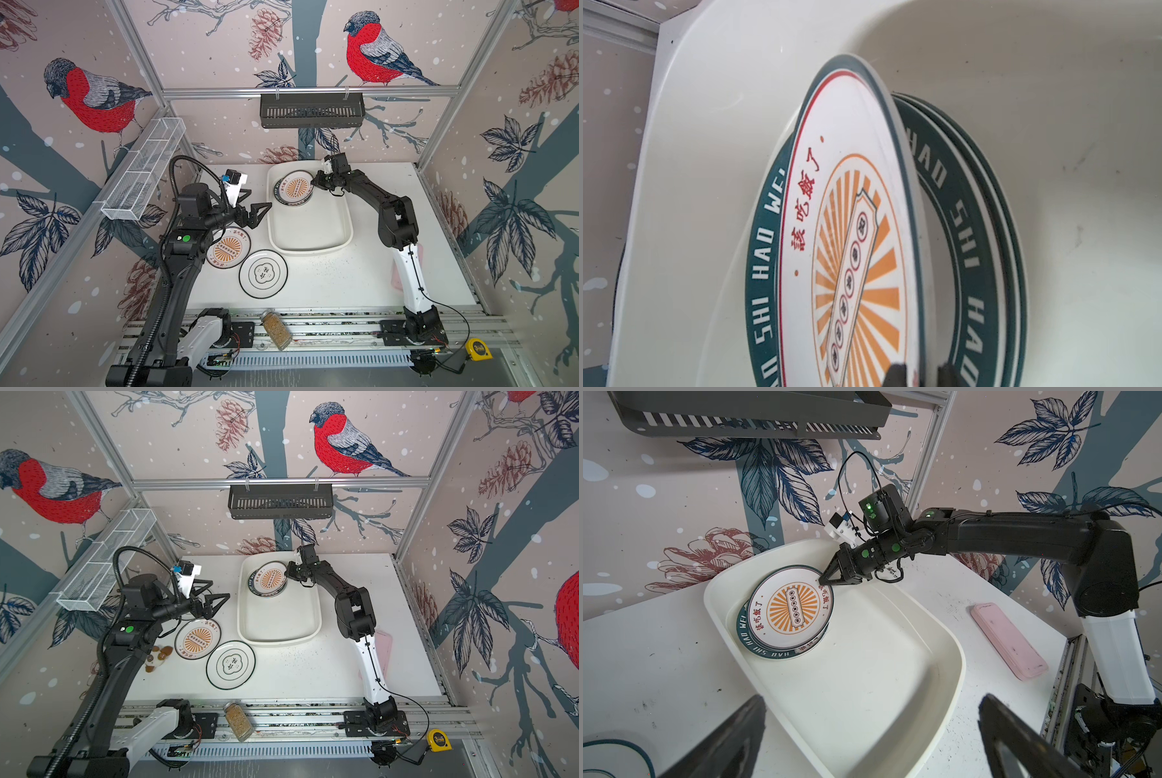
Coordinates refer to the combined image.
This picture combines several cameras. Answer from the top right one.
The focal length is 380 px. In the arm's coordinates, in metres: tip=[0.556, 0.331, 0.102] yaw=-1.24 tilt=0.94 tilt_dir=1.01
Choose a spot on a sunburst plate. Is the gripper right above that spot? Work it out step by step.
Sunburst plate: at (851, 244)
Spot straight below the gripper: (999, 348)
Error right in the image ≈ -0.053 m
Error up in the image ≈ 0.033 m
Image right, in the arm's axes = (cos(yaw), sin(yaw)) = (cos(-1.24), sin(-1.24)) = (0.325, -0.946)
Image up, in the arm's axes = (-sin(yaw), cos(yaw)) = (0.946, 0.325)
Move = error right * image right + error up * image up = -0.053 * (0.325, -0.946) + 0.033 * (0.946, 0.325) = (0.014, 0.061) m
New position = tip + move = (0.556, 0.331) + (0.014, 0.061) = (0.570, 0.392) m
Length of the move = sqrt(0.014^2 + 0.061^2) = 0.063 m
Lined up (within 0.02 m)? 0.063 >= 0.02, so no
